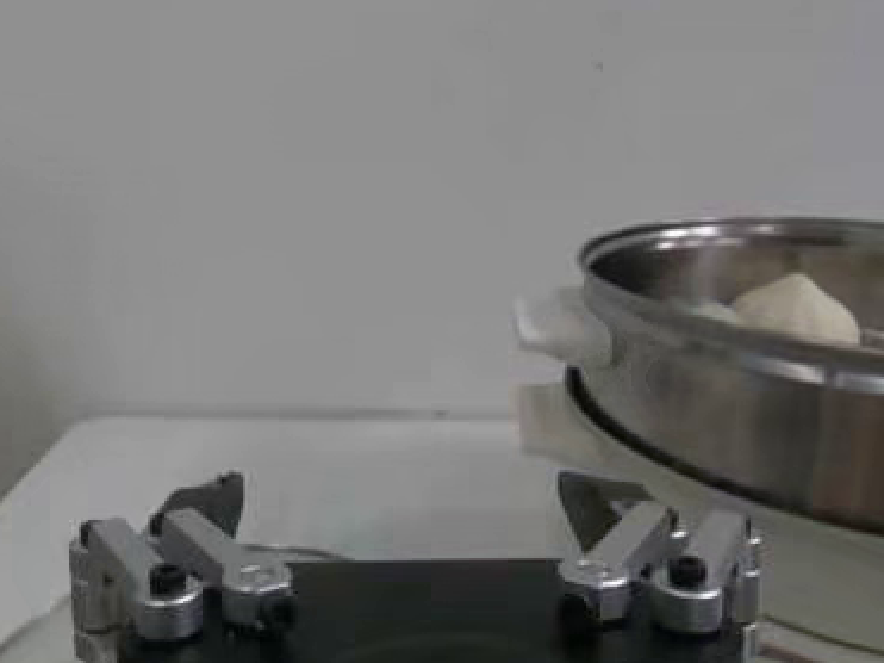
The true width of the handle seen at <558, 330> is 4.6 cm.
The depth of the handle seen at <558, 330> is 39.3 cm.
